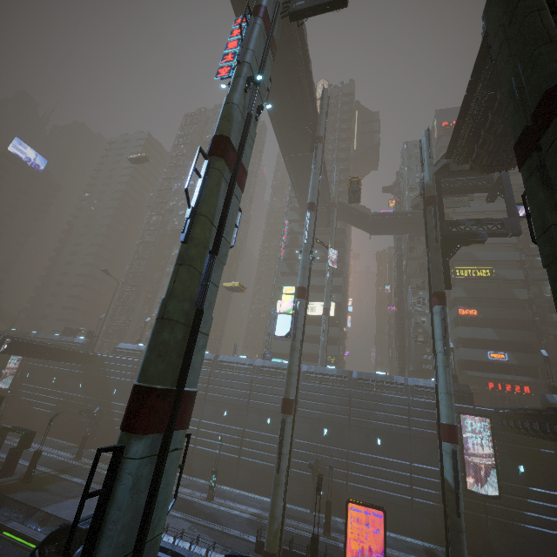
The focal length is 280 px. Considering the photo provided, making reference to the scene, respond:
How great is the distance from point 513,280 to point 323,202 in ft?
99.7

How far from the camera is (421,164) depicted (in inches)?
1070

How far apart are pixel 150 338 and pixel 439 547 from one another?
3263 centimetres

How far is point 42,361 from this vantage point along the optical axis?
149 ft

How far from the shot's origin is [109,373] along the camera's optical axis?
1619 inches

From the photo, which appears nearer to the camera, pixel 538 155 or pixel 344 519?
pixel 538 155

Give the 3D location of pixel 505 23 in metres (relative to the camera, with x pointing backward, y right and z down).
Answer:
(-10.64, 8.66, -9.76)

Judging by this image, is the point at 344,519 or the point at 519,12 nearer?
the point at 519,12

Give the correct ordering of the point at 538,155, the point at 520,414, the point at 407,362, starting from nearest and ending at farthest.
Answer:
1. the point at 538,155
2. the point at 520,414
3. the point at 407,362

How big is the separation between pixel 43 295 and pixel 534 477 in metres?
98.3

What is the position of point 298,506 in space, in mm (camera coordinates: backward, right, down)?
(-28828, 2117, 23558)

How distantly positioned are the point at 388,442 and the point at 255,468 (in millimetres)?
14715

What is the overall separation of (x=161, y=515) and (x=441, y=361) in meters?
18.6

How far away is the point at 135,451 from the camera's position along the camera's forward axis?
6.74 meters

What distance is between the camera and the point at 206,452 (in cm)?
3303

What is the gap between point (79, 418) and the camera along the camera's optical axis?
1560 inches

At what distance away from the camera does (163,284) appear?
63.6 m

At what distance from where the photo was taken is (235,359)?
1473 inches

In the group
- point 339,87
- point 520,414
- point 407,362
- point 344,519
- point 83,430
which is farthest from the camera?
point 339,87

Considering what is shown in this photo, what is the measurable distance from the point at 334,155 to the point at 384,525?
191 feet

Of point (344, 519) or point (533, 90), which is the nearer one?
point (533, 90)

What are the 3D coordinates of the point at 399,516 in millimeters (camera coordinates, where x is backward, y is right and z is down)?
(-26250, 11443, 22436)

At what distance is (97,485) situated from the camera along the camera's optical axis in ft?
86.8
